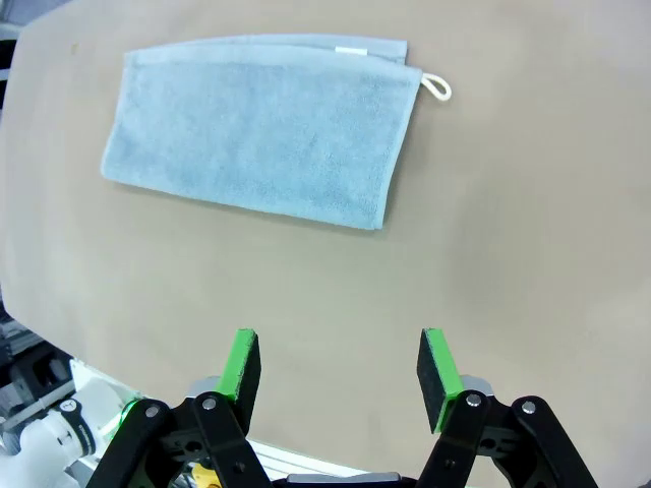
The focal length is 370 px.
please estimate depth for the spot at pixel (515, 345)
0.319 metres
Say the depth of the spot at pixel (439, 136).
0.308 metres
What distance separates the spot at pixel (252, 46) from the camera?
0.334 metres
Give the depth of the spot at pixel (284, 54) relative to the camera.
0.327 metres
